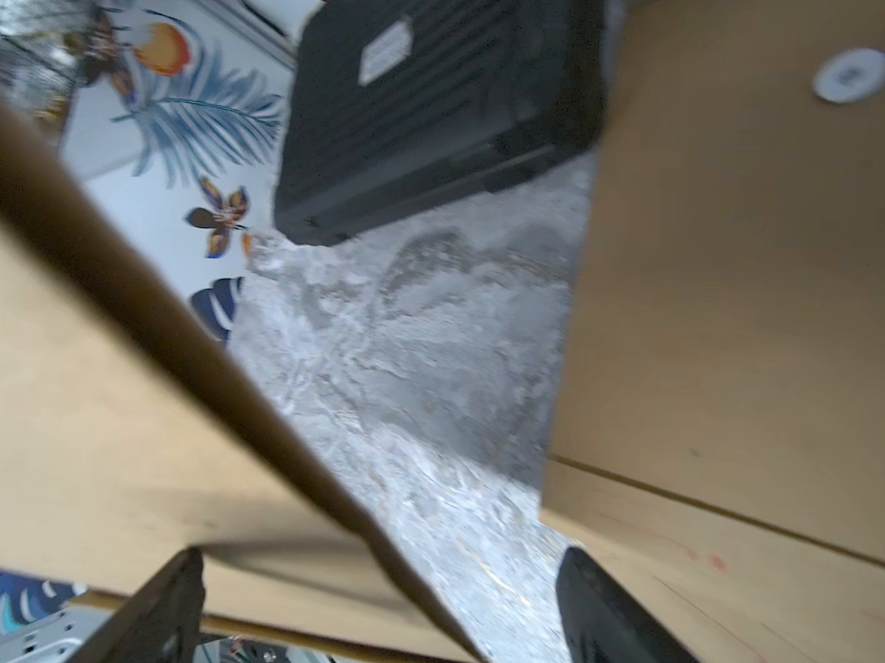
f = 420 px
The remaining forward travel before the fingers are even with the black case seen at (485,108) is 264 millimeters.
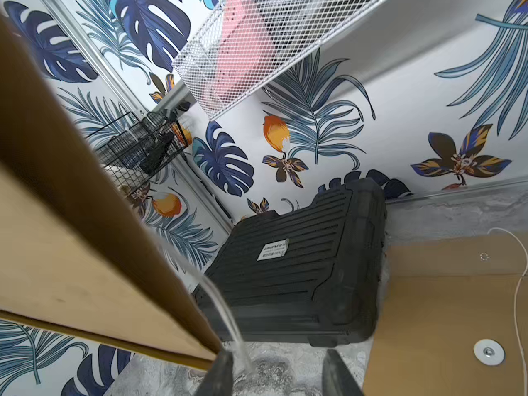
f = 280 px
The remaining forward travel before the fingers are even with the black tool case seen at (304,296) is 221 millimeters.
